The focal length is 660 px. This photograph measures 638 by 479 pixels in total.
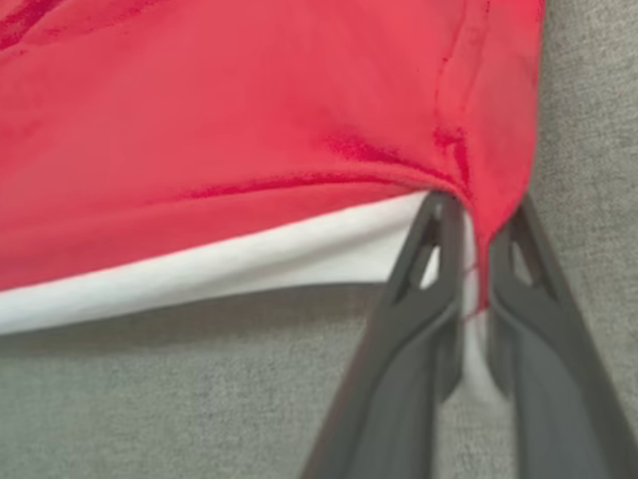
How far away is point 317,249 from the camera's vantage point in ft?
0.522

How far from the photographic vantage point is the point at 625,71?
0.138 metres

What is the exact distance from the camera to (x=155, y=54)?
0.223 meters

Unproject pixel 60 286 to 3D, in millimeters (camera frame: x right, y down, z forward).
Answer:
(-70, 12, 202)

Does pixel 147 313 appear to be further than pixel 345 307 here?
Yes

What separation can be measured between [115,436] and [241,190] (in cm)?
9.1

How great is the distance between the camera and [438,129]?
0.461ft

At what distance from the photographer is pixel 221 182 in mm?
180

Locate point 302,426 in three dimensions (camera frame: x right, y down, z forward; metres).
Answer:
(-0.003, 0.047, 0.178)

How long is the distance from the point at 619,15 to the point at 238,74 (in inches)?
4.23

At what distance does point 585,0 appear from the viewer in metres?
0.147

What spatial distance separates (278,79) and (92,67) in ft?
0.291

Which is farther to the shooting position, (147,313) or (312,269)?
(147,313)

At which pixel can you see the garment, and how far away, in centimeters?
[198,8], 21.8 centimeters

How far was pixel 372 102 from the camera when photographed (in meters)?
0.156

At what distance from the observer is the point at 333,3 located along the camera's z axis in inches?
6.86

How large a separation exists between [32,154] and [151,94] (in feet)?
0.175

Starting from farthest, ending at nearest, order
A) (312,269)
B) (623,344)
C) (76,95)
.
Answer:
(76,95)
(312,269)
(623,344)
